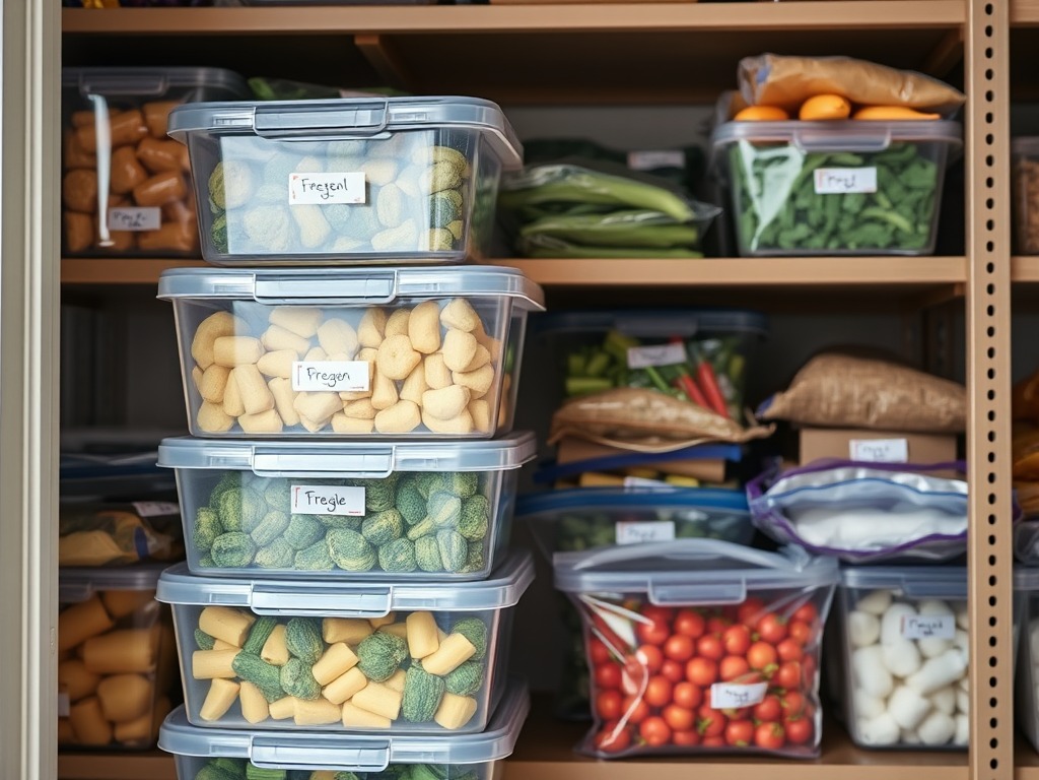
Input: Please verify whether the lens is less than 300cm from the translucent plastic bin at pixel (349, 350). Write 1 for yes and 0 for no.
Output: 1
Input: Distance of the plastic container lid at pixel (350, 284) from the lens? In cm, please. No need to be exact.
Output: 127cm
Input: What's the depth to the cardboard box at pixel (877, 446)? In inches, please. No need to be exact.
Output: 57in
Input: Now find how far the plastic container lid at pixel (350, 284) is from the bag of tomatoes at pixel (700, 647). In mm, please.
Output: 436mm
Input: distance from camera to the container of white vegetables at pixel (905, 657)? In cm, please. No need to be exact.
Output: 139cm
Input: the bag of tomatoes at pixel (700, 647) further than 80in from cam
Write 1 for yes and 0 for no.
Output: 0
